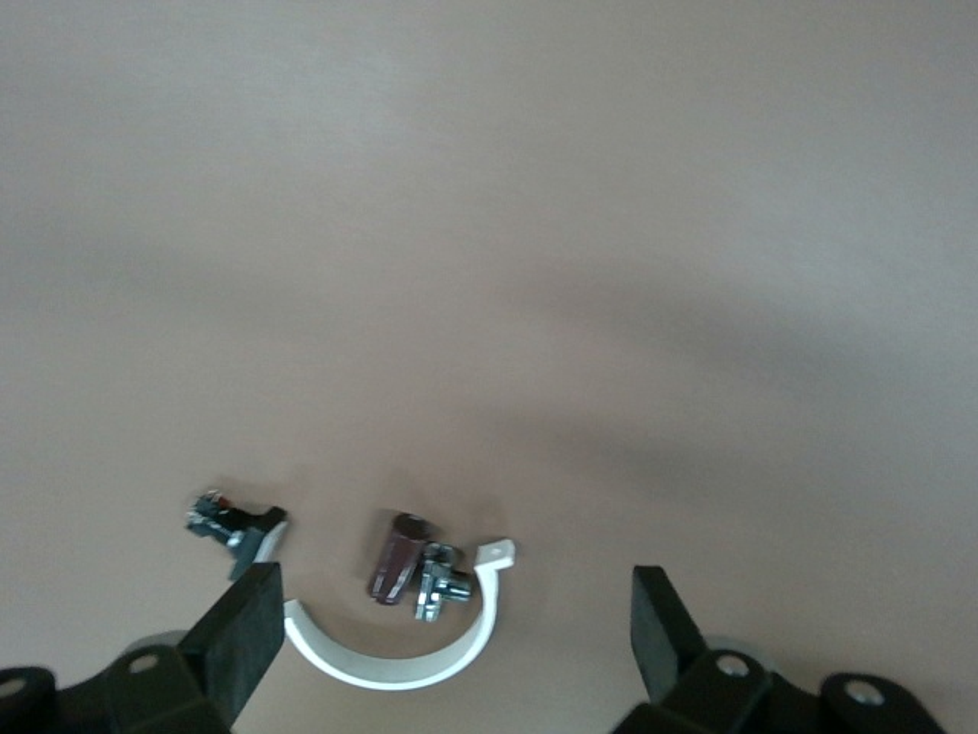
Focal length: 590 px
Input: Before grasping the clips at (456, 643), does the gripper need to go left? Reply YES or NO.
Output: YES.
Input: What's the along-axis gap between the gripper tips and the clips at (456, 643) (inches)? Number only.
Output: 11.1
